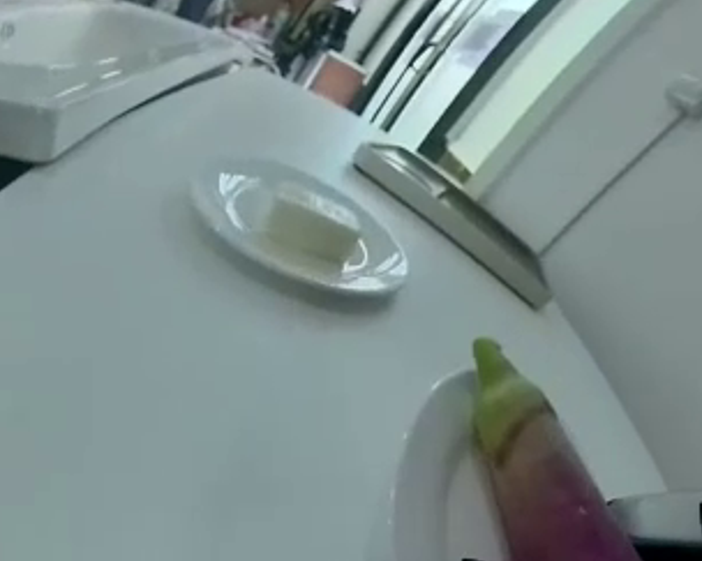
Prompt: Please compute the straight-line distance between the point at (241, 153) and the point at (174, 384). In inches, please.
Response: 10.0

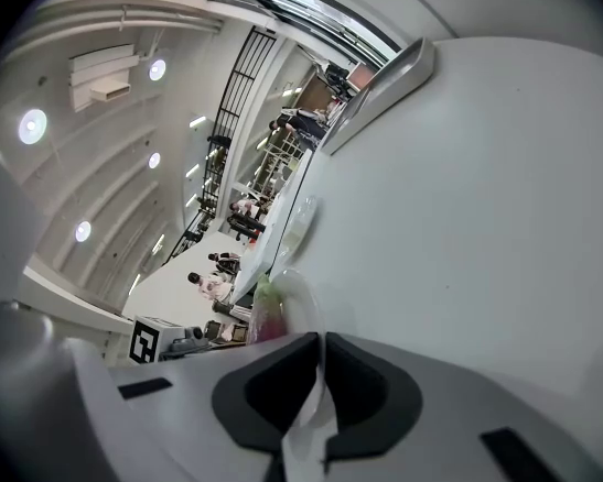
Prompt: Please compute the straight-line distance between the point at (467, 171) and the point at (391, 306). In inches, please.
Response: 3.8

